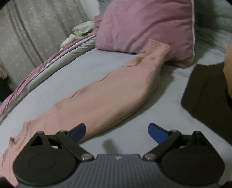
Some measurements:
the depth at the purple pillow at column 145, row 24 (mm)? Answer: 236 mm
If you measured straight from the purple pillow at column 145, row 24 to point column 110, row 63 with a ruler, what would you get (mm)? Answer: 203 mm
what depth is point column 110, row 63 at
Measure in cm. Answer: 39.7 cm
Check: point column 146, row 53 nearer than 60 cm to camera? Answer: Yes
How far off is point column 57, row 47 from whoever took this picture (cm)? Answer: 175.4 cm
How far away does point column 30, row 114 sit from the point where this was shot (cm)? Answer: 38.5 cm
